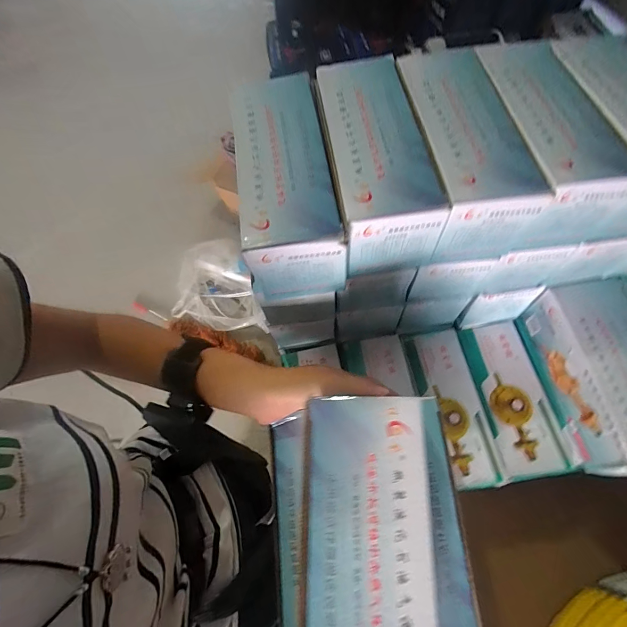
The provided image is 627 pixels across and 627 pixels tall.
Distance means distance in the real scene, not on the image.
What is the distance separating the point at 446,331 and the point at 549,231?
0.598ft

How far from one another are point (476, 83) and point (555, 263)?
185 mm

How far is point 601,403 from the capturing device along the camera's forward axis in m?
0.330

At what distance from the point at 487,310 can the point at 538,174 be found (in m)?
0.200

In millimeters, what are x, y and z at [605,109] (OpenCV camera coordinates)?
(240, -167, 276)

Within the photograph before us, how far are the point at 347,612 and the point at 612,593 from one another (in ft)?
1.343

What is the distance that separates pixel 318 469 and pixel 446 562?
0.429 feet

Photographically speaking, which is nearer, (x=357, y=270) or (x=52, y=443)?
(x=52, y=443)

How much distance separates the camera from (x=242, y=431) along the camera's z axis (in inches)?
26.72

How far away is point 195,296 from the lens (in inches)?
58.61

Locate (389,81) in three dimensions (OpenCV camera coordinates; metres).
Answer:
(0.068, -0.207, 0.299)

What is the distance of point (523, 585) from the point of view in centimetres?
45.0

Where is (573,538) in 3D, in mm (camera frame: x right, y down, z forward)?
(353, 306, 456)

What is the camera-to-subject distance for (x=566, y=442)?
0.374 metres

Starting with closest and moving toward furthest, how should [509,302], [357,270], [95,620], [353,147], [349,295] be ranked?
1. [95,620]
2. [353,147]
3. [357,270]
4. [349,295]
5. [509,302]

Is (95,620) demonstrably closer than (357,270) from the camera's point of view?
Yes

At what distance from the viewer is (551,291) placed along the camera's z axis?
1.247 ft

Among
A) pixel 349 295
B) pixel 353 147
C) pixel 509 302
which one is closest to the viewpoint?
pixel 353 147

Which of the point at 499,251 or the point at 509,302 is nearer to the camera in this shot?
the point at 499,251

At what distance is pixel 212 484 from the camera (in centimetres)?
39.1

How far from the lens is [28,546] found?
157 mm

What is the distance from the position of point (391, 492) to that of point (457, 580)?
0.366 feet

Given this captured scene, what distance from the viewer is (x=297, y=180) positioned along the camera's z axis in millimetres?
259
